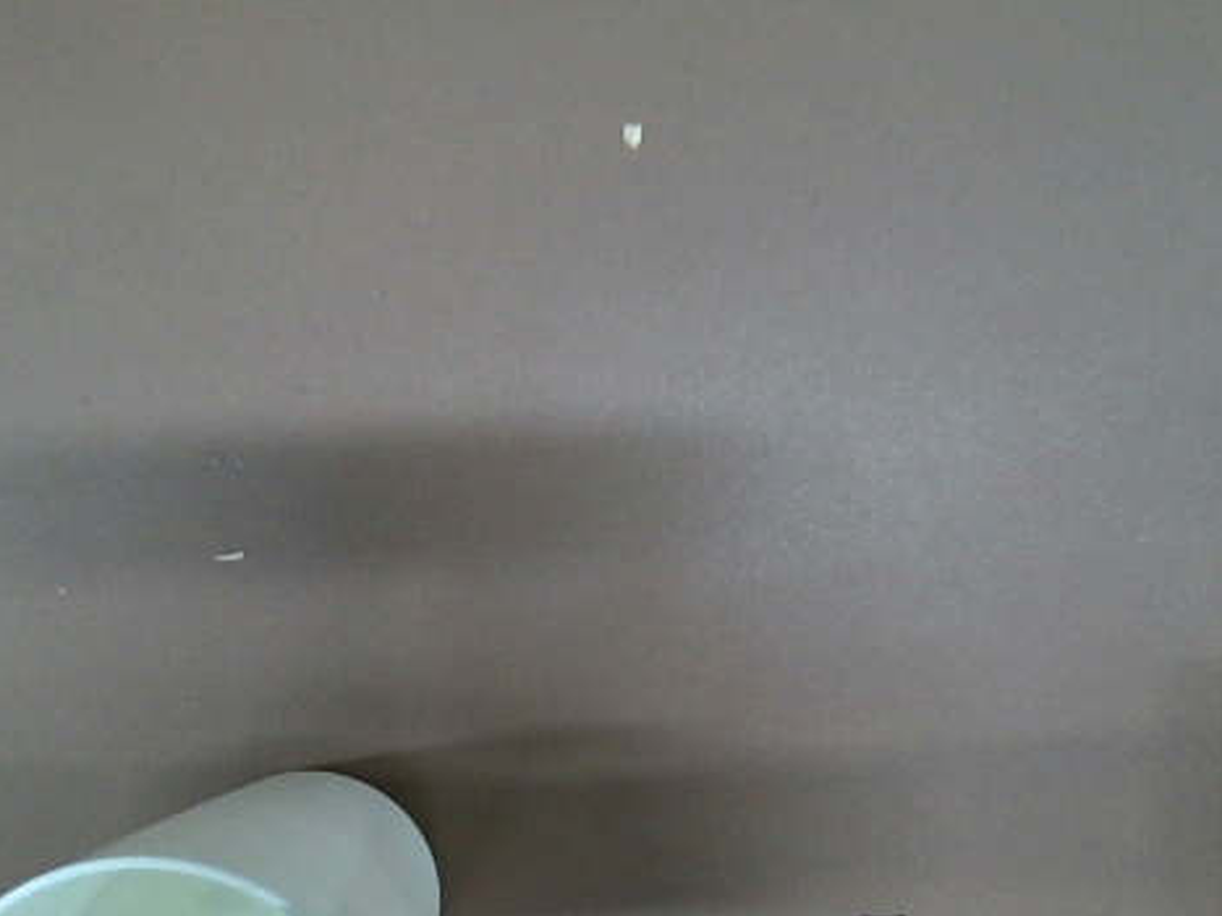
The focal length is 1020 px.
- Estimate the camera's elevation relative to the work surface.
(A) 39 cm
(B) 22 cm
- (B)
